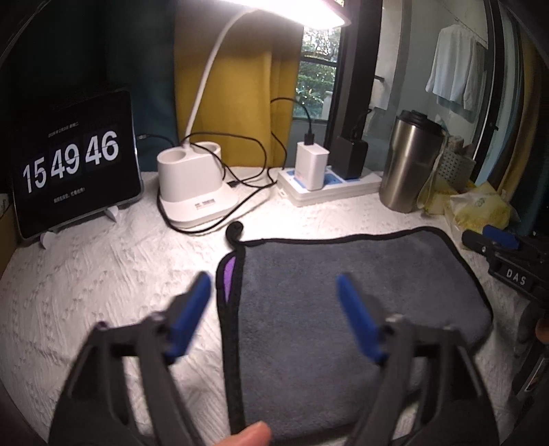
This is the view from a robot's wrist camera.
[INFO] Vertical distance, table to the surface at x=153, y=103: 12.9 cm
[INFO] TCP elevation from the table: 6.1 cm
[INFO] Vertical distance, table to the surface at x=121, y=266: 0.0 cm
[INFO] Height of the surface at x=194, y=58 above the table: 19.3 cm
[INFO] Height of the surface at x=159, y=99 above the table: 13.5 cm
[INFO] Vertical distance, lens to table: 17.2 cm
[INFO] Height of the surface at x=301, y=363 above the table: 1.5 cm
